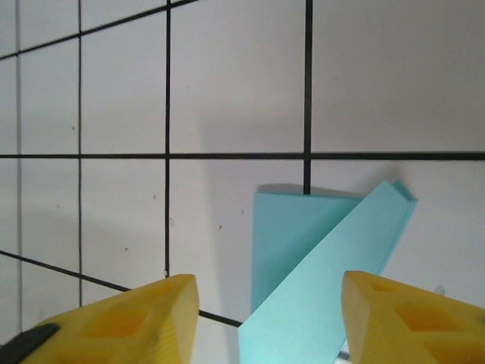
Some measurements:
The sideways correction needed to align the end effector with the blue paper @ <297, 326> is 0.017 meters right.
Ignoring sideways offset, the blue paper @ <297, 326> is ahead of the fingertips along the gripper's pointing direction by 0.047 meters.
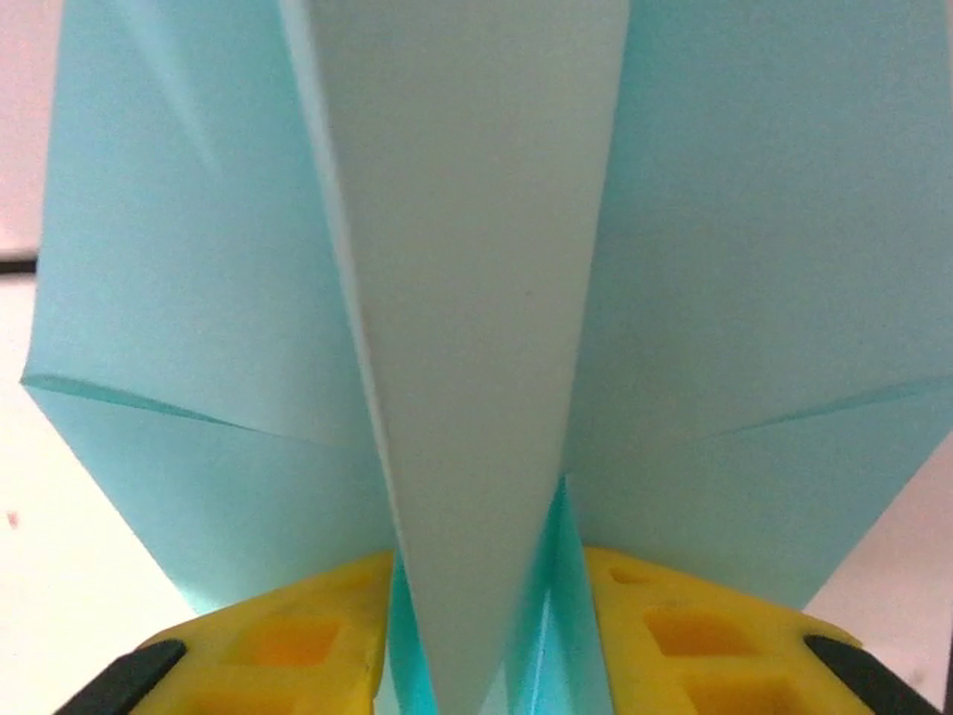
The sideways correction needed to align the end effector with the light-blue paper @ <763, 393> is 0.038 meters right.
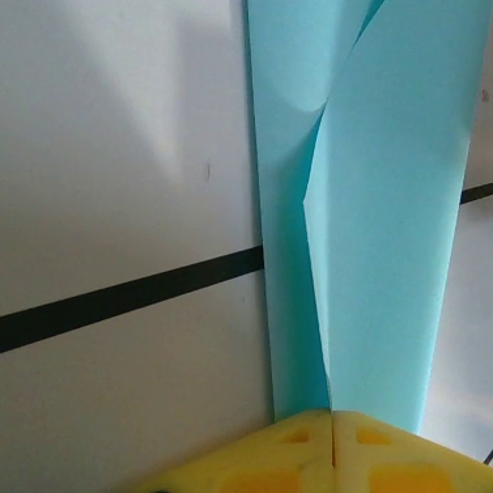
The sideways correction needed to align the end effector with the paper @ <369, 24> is 0.007 meters right.
